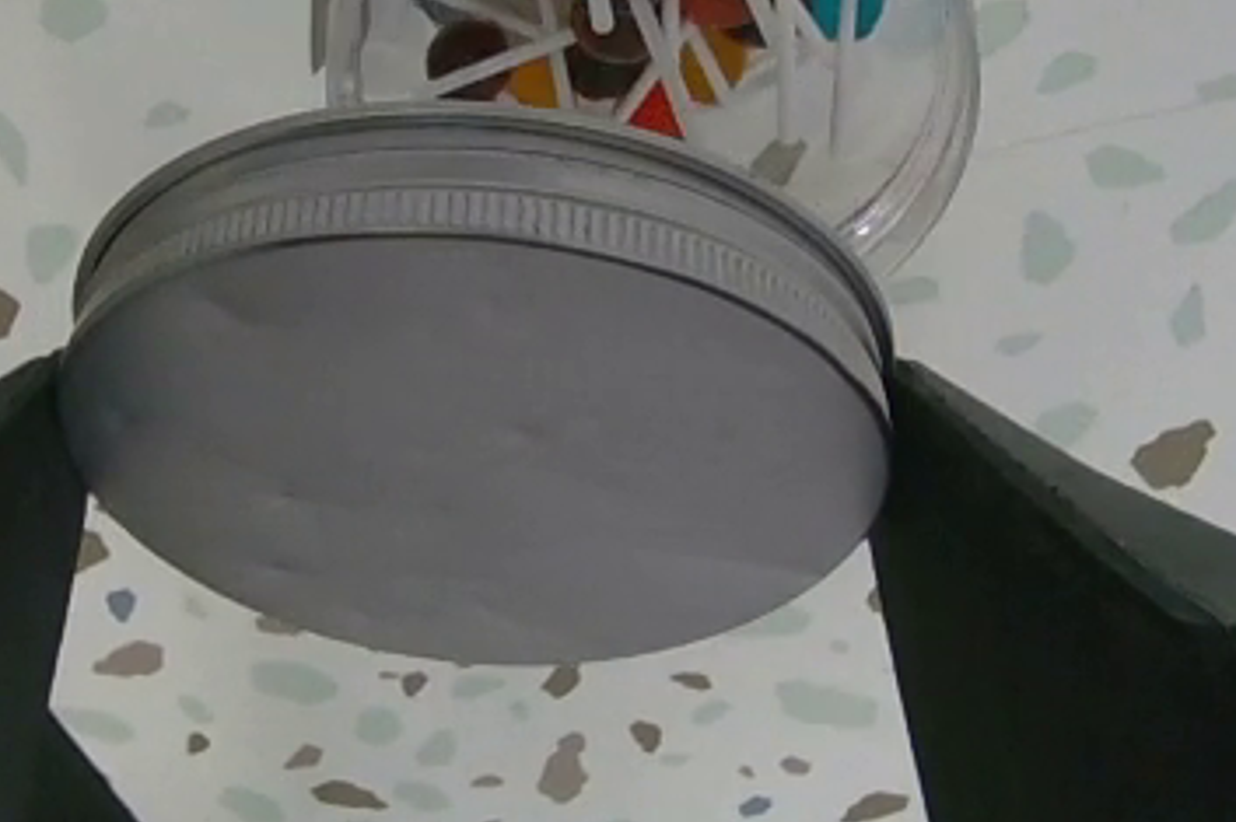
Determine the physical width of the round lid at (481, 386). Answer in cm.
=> 7.5cm
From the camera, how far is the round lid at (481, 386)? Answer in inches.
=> 4.7in
